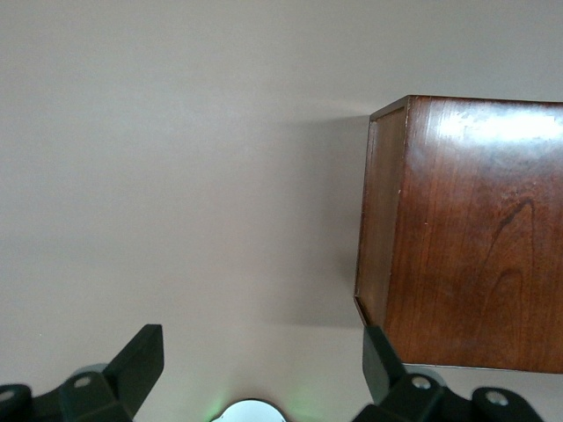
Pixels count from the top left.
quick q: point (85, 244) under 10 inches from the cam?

No

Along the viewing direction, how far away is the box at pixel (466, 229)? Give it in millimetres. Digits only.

417

